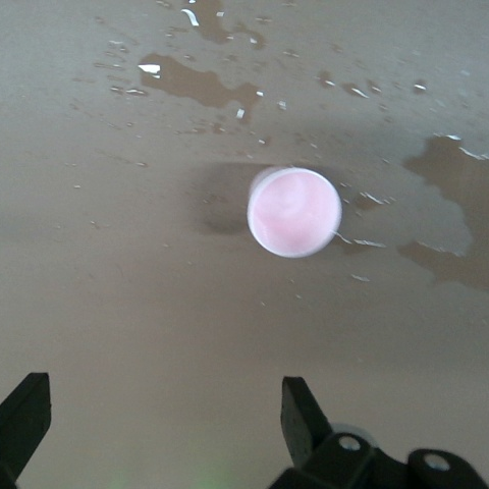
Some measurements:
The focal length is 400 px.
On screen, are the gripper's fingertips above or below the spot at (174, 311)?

In the image, the gripper's fingertips are below the spot at (174, 311).

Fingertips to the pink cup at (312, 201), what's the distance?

My estimate: 25.0 centimeters.

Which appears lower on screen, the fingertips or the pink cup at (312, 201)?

The fingertips are lower in the photo.

